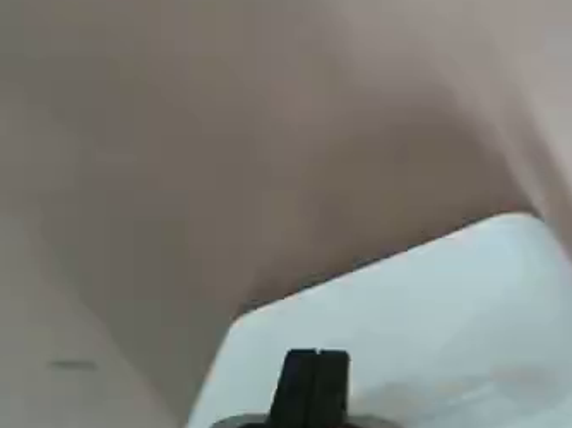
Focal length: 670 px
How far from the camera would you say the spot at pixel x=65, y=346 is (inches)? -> 11.3 in
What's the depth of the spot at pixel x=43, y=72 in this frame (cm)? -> 23.7 cm
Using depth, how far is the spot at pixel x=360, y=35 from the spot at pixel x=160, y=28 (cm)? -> 6.7 cm
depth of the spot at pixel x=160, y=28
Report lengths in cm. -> 22.5 cm
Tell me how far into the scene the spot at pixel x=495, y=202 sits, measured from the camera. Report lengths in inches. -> 9.3 in
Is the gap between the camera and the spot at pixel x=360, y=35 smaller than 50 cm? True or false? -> True
